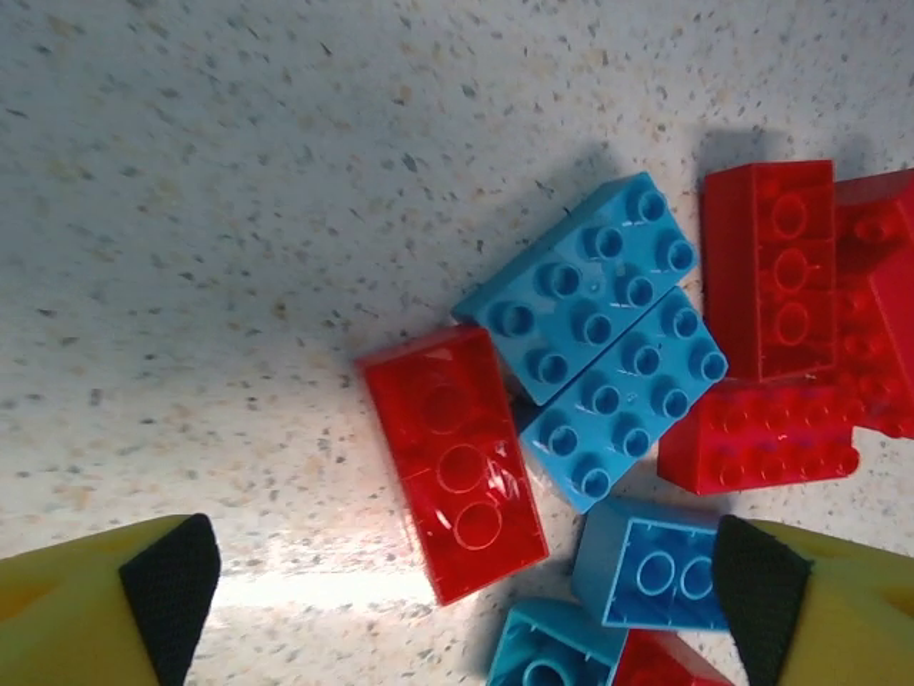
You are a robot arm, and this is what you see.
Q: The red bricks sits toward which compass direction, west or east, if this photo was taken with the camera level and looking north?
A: east
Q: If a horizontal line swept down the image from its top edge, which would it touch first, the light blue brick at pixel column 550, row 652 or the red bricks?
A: the red bricks
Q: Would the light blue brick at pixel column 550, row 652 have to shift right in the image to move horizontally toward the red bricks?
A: yes
